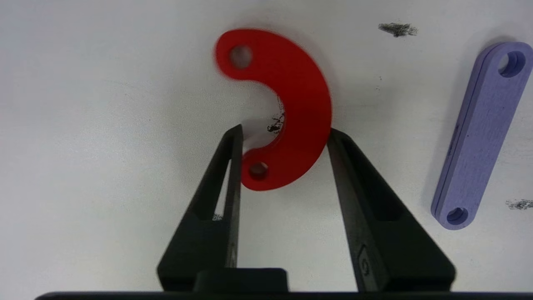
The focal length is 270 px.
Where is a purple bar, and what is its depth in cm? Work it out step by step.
Pixel: (479, 133)
Edges: (441, 224), (513, 41)
Size in the image = sqrt((513 - 441)^2 + (224 - 41)^2) = 197 px
Actual size ≈ 8.6 cm
Distance from the camera = focal length * actual size / size in the image = 270 * 8.6 / 197 = 11.8 cm
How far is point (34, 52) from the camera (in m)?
0.12
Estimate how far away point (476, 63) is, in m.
0.11
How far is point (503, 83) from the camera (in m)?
0.11
